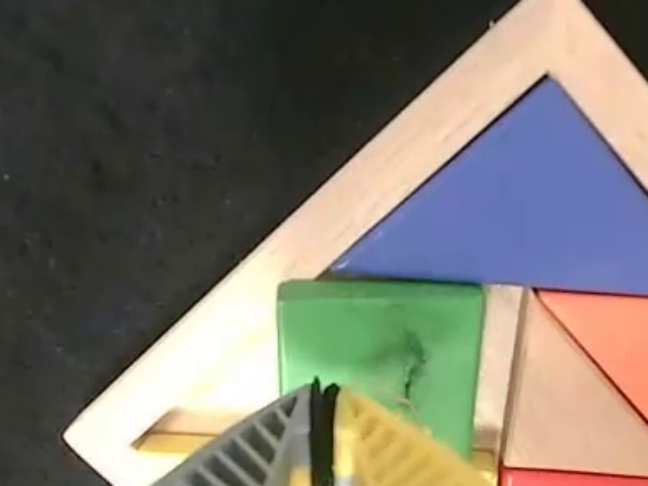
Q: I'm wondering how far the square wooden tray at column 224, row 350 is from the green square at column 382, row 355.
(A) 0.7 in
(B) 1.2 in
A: (B) 1.2 in
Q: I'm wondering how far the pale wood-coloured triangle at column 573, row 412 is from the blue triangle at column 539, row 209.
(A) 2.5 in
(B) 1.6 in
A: (B) 1.6 in
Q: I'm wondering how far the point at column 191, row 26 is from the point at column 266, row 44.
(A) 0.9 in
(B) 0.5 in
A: (B) 0.5 in
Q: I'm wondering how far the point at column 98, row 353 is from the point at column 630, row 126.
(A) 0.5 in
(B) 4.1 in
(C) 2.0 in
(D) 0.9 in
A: (B) 4.1 in
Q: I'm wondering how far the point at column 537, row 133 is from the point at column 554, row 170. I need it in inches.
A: 0.3 in.
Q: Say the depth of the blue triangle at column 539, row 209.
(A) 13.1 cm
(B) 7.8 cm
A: (A) 13.1 cm
